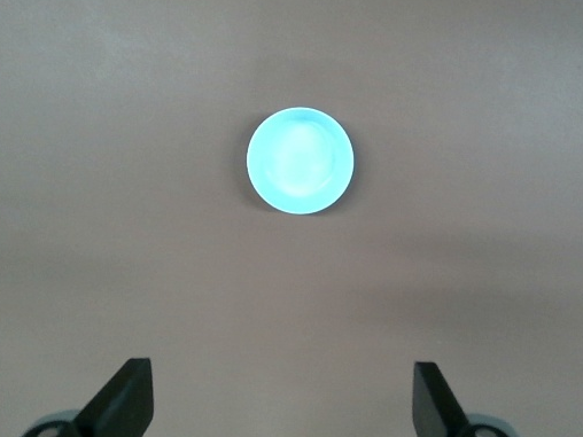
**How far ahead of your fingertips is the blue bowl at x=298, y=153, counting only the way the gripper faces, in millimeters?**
Approximately 374 mm.

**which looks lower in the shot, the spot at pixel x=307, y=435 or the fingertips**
The spot at pixel x=307, y=435.

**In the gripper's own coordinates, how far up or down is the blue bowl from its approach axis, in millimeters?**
Up by 84 mm.

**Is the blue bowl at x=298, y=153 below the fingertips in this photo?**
No.

